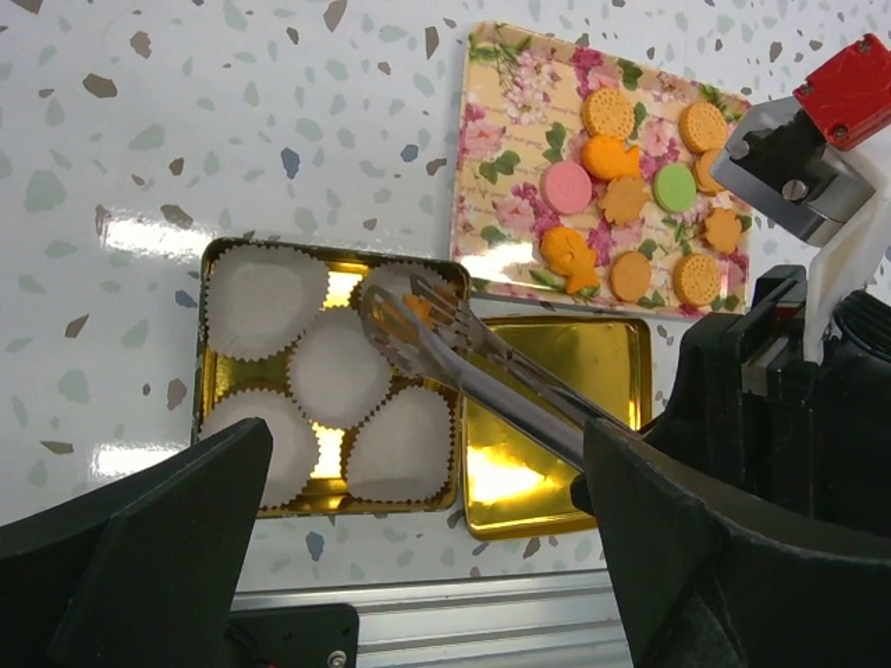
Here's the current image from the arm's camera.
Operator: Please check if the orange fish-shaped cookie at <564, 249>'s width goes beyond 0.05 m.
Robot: nope
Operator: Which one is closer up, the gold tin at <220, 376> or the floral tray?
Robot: gold tin
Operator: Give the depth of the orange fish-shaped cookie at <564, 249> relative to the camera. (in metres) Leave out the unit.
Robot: 0.43
